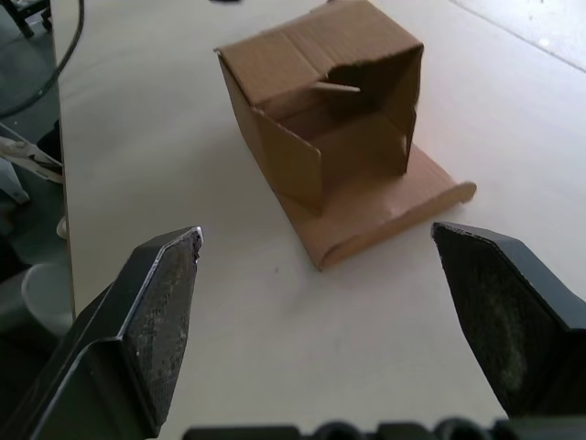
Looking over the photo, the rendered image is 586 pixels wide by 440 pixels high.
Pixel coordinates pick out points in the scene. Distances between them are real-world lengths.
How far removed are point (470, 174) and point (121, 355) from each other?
0.719 ft

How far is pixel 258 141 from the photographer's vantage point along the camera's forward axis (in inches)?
8.32

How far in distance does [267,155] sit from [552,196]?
0.539 ft

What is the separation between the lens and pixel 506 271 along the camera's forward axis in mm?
69

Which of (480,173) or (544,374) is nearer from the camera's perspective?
(544,374)

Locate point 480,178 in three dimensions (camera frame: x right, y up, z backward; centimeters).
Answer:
(11.4, 2.5, -21.8)

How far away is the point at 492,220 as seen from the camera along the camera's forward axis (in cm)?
20.0

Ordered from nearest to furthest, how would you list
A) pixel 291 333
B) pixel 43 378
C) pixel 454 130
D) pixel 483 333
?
pixel 43 378 < pixel 483 333 < pixel 291 333 < pixel 454 130

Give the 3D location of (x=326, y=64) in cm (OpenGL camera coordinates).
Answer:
(1.8, 8.6, -19.8)

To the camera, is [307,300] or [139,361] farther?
[307,300]

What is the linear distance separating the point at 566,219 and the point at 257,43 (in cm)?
20.3

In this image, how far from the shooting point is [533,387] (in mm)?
64

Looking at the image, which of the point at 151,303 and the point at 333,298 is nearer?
the point at 151,303

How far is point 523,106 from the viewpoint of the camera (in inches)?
9.68

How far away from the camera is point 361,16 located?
0.219 metres

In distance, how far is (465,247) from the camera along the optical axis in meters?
0.084

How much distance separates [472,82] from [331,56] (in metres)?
0.134

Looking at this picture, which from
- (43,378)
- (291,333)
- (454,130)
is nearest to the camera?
(43,378)

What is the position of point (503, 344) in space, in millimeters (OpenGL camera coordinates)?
(42, -25, -71)

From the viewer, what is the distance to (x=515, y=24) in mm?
304

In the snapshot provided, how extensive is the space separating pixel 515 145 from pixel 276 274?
17.3 centimetres

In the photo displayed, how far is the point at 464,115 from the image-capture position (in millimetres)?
250
